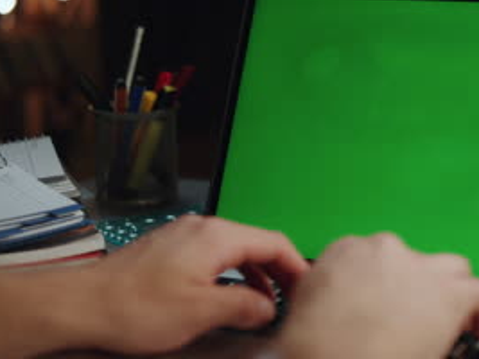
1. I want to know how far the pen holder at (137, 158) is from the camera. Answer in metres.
1.430
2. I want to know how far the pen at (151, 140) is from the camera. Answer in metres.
1.428
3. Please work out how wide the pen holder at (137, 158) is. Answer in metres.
0.083
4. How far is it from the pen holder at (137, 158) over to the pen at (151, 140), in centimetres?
2.4
